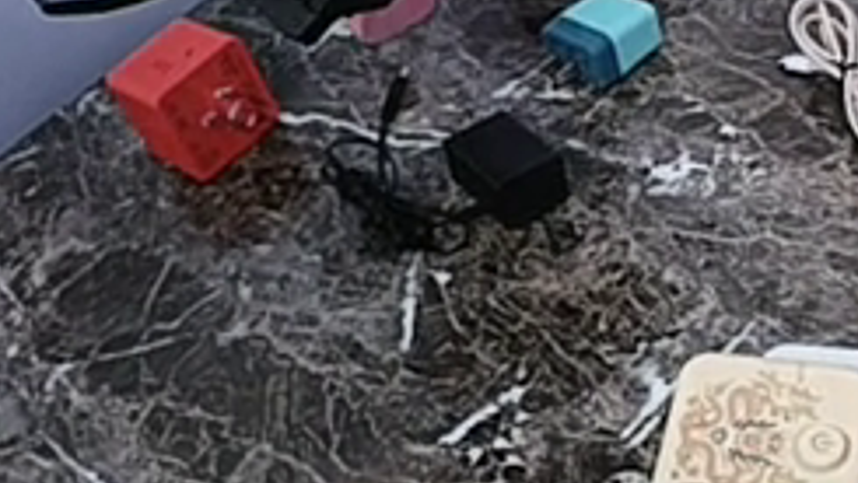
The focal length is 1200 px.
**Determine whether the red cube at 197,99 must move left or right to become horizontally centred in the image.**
Right.

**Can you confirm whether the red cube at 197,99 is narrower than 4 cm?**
No.

